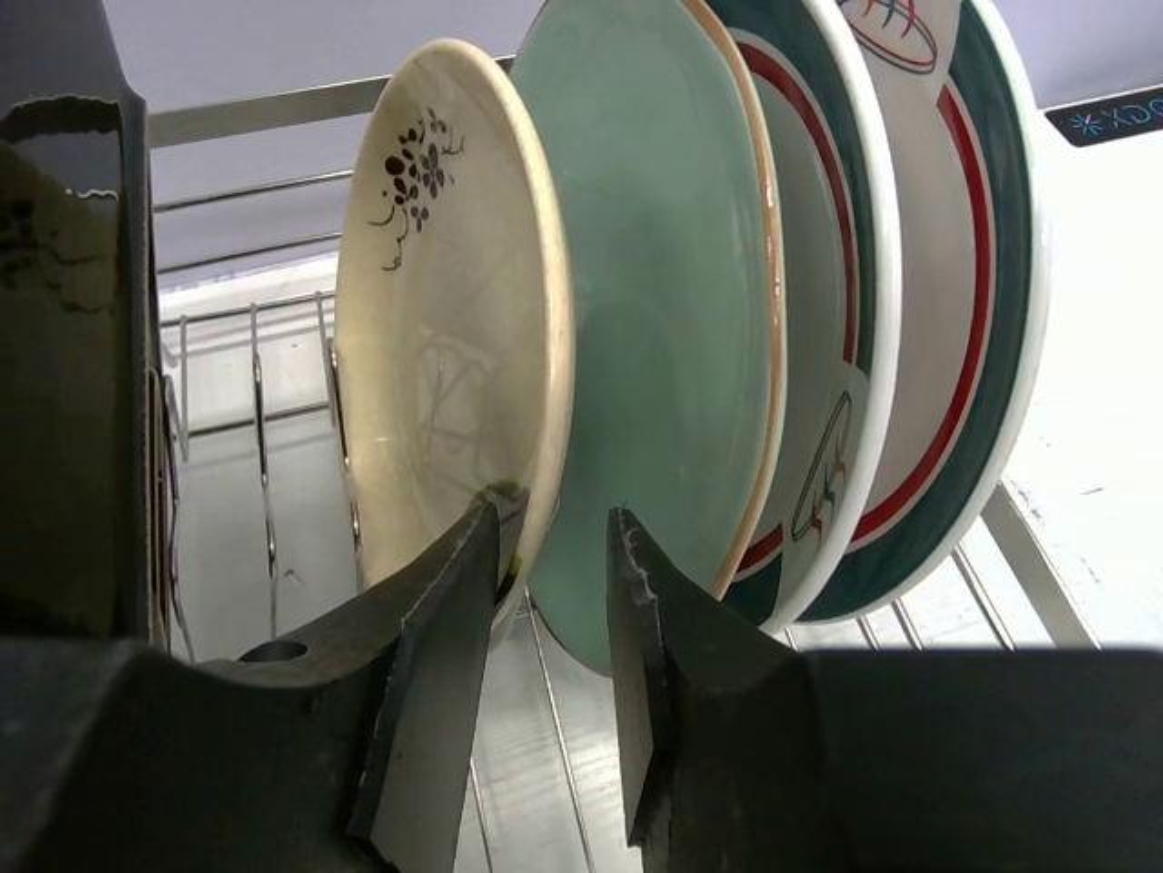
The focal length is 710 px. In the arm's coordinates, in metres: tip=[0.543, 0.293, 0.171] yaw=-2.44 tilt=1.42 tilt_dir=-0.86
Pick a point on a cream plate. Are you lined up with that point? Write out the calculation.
Cream plate: at (455, 310)
Spot straight below the gripper: (551, 526)
Error right in the picture ≈ -0.030 m
Error up in the picture ≈ 0.070 m
Picture right, in the arm's axes = (cos(yaw), sin(yaw)) = (cos(-2.44), sin(-2.44)) = (-0.764, -0.645)
Picture up, in the arm's axes = (-sin(yaw), cos(yaw)) = (0.645, -0.764)
Move = error right * picture right + error up * picture up = -0.030 * (-0.764, -0.645) + 0.070 * (0.645, -0.764) = (0.068, -0.034) m
Target = tip + move = (0.543, 0.293) + (0.068, -0.034) = (0.611, 0.259) m
Distance to move = sqrt(0.068^2 + (-0.034)^2) = 0.076 m
Lined up (within 0.02 m)? 0.076 >= 0.02, so no
